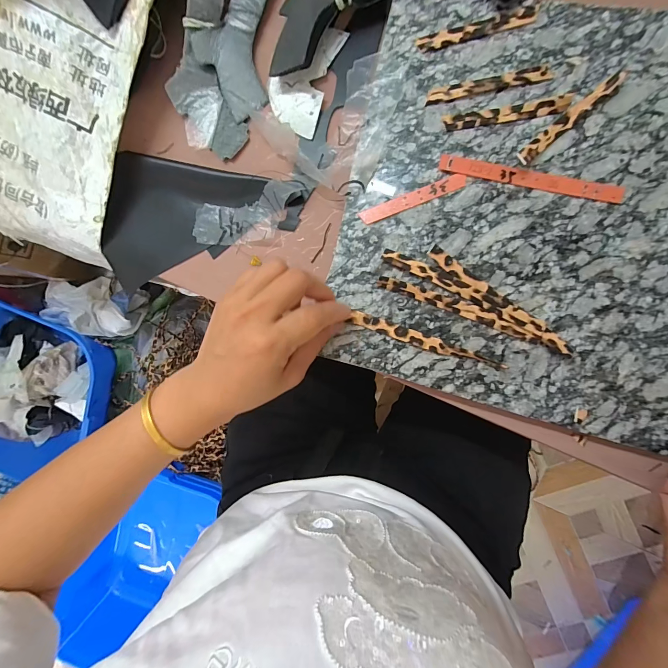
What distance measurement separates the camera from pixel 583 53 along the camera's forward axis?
0.240 m

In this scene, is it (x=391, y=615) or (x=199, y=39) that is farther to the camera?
(x=199, y=39)

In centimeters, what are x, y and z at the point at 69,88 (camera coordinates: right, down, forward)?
(-22.6, -21.0, 28.0)

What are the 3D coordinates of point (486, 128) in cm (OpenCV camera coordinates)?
(11.7, -15.8, 25.2)

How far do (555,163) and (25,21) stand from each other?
43.9 centimetres

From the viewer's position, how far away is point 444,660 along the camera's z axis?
0.157 meters

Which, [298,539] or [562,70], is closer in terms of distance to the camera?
[298,539]

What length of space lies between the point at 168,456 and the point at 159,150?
0.278 m

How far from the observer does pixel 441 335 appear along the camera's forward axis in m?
0.264

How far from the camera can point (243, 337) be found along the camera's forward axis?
203 millimetres

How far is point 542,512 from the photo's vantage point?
90.2 centimetres

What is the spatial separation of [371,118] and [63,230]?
0.307 m

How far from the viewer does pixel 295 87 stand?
284mm

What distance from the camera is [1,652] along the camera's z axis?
0.176m

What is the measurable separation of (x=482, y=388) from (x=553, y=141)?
19.2cm

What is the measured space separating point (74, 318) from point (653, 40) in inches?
48.47

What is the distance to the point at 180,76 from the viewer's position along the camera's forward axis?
0.287m

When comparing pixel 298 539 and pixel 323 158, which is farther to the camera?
pixel 323 158

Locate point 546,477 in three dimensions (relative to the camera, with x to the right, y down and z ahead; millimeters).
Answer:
(575, 388, 889)

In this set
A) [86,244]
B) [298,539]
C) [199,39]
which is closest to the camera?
[298,539]

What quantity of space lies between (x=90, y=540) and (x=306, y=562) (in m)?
0.169

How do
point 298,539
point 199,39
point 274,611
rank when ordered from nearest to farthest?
point 274,611 < point 298,539 < point 199,39

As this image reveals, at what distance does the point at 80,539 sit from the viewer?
0.749 ft
